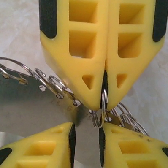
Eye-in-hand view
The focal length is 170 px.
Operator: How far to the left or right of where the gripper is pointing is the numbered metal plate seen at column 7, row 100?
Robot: Maybe 4.7 cm left.
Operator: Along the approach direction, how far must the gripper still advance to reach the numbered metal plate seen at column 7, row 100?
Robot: 0.9 cm ahead.
